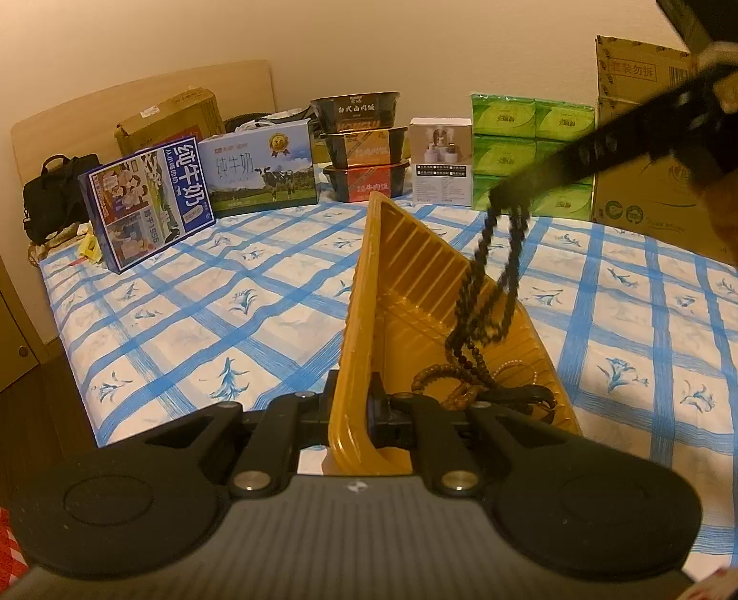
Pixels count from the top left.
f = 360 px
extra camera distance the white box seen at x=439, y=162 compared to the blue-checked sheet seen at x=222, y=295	215 mm
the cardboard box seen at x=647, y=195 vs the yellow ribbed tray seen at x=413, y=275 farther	The cardboard box
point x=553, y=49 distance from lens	882 mm
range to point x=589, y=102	924 mm
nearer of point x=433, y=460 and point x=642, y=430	Point x=433, y=460
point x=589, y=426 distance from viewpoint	257 mm
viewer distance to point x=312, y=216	743 mm
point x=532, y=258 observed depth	521 mm
